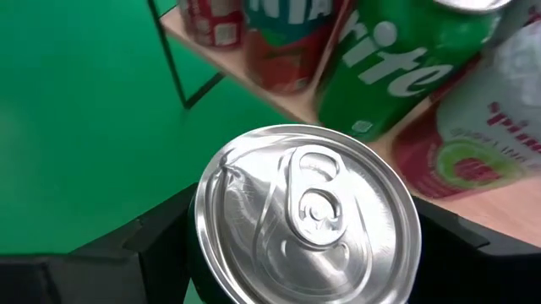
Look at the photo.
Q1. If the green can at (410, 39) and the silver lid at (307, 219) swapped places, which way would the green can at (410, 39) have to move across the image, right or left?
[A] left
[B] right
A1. [A]

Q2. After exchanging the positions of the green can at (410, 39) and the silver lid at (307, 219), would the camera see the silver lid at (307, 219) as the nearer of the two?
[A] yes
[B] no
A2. [B]

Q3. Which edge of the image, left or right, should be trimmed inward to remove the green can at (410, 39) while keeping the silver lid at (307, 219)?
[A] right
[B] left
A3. [A]

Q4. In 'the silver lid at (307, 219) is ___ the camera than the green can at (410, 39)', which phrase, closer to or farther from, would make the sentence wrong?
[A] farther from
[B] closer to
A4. [A]

